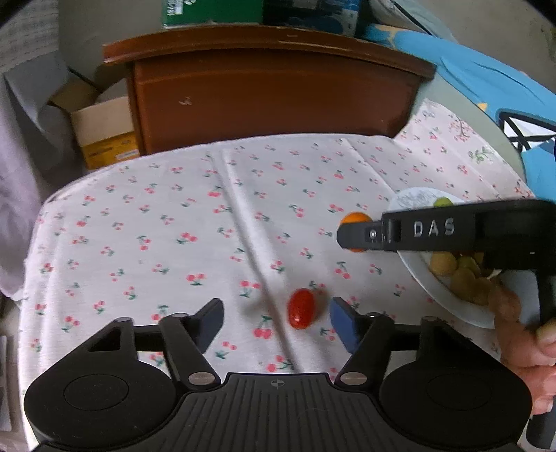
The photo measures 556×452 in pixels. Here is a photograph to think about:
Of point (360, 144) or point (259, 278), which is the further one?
point (360, 144)

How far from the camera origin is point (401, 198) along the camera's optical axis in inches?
11.20

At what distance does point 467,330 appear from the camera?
182 millimetres

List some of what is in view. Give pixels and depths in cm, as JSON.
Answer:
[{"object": "cardboard box", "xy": [101, 129], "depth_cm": 35.6}, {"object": "brown wooden headboard-like panel", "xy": [271, 94], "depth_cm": 31.4}, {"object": "small oval red cherry tomato", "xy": [301, 308], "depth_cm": 17.8}, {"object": "white cherry-print tablecloth", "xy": [156, 226], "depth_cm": 23.5}]

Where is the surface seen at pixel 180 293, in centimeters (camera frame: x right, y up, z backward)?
(-7.8, -4.2, -19.2)

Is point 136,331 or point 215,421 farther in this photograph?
point 136,331

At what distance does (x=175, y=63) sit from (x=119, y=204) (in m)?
0.179

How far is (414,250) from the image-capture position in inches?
4.15

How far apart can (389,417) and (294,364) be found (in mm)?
129

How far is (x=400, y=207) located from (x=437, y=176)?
165 millimetres

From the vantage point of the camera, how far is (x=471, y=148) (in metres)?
0.305

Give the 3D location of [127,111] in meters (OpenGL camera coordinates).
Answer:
(-0.266, 0.226, -0.358)

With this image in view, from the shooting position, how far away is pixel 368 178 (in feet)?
1.075

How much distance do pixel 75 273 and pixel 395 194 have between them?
37.4 centimetres

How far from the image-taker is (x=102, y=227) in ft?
0.740

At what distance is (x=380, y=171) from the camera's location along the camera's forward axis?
0.344m

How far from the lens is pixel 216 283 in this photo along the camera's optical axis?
0.202 m

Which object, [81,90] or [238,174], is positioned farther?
[81,90]
